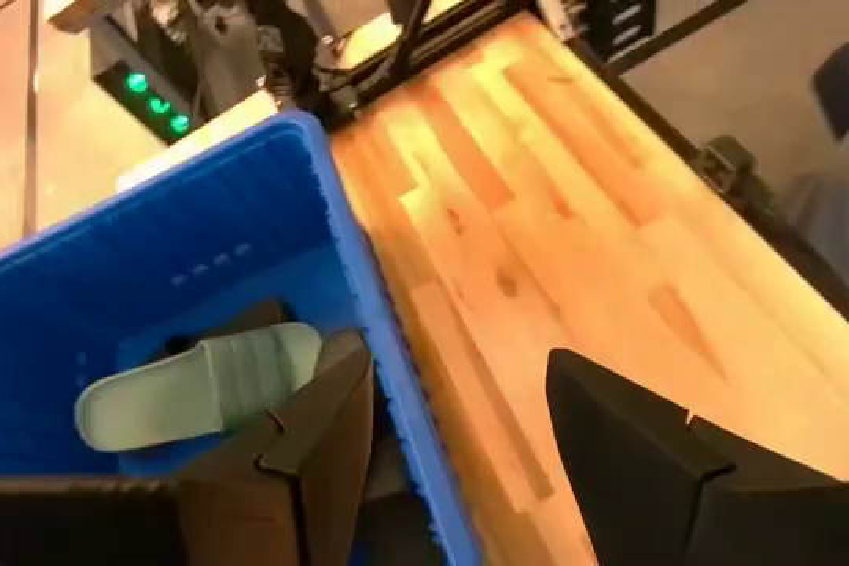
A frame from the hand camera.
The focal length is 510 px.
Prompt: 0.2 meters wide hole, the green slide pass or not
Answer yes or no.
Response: yes

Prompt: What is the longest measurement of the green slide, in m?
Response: 0.286 meters

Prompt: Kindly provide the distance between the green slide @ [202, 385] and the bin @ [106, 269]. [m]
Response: 0.193 meters

